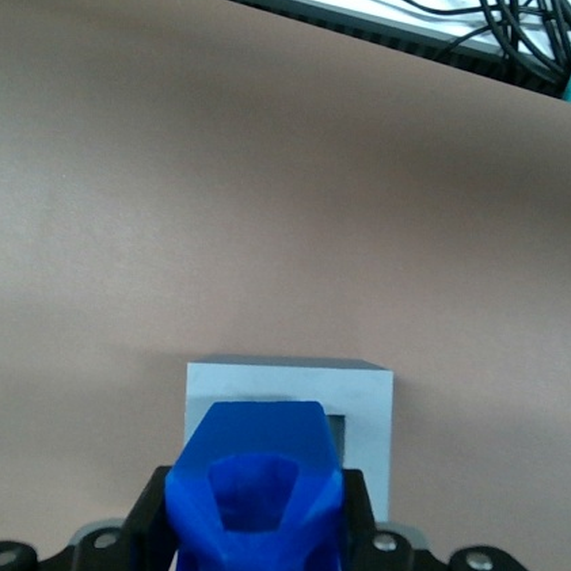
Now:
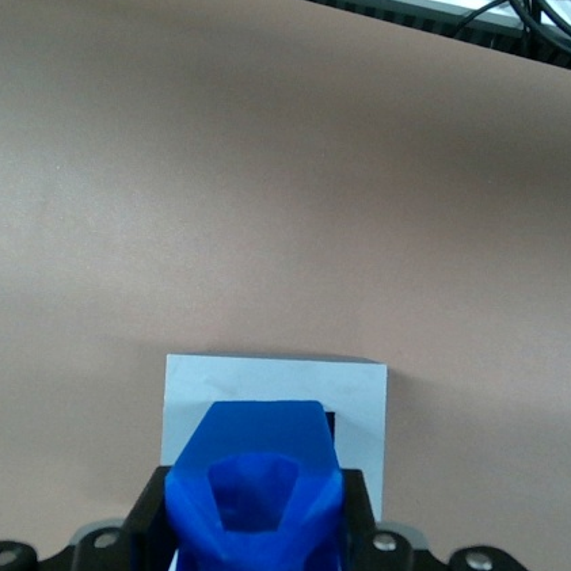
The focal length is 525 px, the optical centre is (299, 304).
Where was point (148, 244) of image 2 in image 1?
[154, 252]
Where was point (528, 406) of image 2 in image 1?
[510, 402]
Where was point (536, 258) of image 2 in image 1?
[516, 266]
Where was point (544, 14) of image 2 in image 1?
[521, 43]
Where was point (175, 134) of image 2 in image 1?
[180, 146]
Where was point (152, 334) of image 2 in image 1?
[158, 339]
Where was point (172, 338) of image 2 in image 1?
[178, 343]
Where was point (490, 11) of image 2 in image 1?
[473, 38]
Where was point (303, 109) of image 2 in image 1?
[302, 125]
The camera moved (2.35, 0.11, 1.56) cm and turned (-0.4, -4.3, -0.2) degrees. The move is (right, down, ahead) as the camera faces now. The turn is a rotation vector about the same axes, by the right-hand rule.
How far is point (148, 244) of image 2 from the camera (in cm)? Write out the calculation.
In image 1: (154, 252)
Lens distortion: small
Without the rotation = (154, 252) rotated by (0.4, 4.3, 0.2) degrees = (196, 249)
Disparity in x = 196 - 148 = 48 px
Pixels from centre = 196 - 299 = -103 px
Depth = (focal length * move right - pixels from centre * move ahead) / disparity = (525 * 2.35 - (-103) * 1.56) / 48 = (1233.75 - (-160.68)) / 48 = 1394.43 / 48 = 29.1 cm
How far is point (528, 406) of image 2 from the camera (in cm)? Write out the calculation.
In image 1: (510, 402)
Lens distortion: small
Without the rotation = (510, 402) rotated by (0.4, 4.3, 0.2) degrees = (557, 402)
Disparity in x = 557 - 528 = 29 px
Pixels from centre = 557 - 299 = 258 px
Depth = (focal length * move right - pixels from centre * move ahead) / disparity = (525 * 2.35 - 258 * 1.56) / 29 = (1233.75 - 402.48) / 29 = 831.27 / 29 = 28.7 cm
